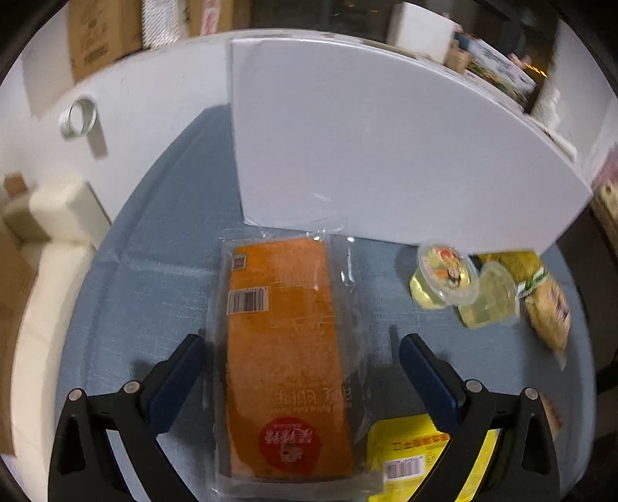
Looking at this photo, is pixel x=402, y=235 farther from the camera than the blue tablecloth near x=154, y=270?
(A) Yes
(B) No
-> A
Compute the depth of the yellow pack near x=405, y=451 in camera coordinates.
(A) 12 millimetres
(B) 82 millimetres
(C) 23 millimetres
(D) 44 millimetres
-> B
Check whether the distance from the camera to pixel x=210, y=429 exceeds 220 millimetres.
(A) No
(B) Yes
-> A
